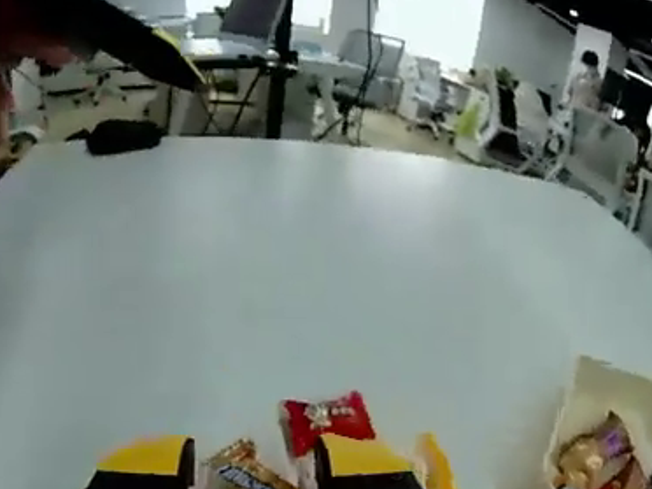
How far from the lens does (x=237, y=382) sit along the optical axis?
0.18m

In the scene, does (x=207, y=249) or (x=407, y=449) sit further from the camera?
(x=207, y=249)

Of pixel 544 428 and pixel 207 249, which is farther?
pixel 207 249

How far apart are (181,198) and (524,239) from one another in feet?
1.34

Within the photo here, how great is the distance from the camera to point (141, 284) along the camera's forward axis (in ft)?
0.73

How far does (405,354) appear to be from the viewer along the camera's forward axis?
22.7 cm

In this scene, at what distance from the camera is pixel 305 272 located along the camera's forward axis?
274 millimetres

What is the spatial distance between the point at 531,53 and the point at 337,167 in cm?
630.8

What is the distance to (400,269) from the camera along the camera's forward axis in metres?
0.31

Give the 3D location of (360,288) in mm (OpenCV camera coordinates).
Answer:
(26, 32, 274)

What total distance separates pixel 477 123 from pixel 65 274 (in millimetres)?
3814

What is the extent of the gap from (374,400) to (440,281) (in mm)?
144

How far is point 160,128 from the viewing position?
43.6 centimetres

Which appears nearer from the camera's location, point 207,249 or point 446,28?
point 207,249

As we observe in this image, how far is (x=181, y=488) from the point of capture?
0.215 ft

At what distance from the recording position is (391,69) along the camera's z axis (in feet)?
8.06

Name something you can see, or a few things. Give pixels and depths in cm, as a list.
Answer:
- brown snack packet [253,482]: 13.2 cm
- white table [269,270]: 26.6 cm
- yellow packet [437,474]: 15.1 cm
- red packet [325,419]: 16.3 cm

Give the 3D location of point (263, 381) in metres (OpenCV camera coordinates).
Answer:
(-0.032, 0.073, 0.187)
